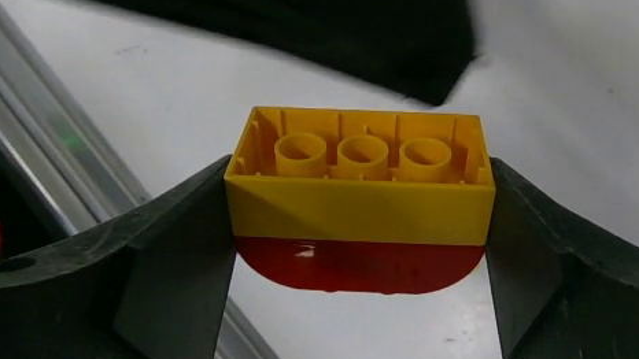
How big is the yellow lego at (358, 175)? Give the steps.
Actual span: about 6.3 cm
Edges: (227, 170), (492, 181)
Span in pixels = sqrt((492 - 227)^2 + (181 - 170)^2) = 265 px
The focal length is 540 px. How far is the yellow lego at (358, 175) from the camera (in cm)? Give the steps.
Depth = focal length * actual span / span in pixels = 540 * 6.3 / 265 = 12.8 cm
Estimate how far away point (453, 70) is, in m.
0.077
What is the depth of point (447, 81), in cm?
7.8
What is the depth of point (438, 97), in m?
0.079
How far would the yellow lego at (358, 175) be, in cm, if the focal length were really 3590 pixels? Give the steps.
Depth = focal length * actual span / span in pixels = 3590 * 6.3 / 265 = 85.3 cm
